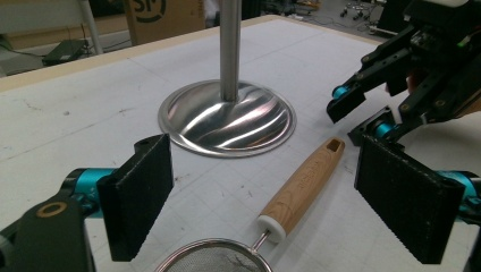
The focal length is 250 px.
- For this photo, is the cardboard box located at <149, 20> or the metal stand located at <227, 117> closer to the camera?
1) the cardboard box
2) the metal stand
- 2) the metal stand
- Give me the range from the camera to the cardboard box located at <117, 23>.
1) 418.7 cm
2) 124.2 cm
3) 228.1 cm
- 3) 228.1 cm
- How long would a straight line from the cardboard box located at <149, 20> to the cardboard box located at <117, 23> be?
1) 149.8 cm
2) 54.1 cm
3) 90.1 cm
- 3) 90.1 cm
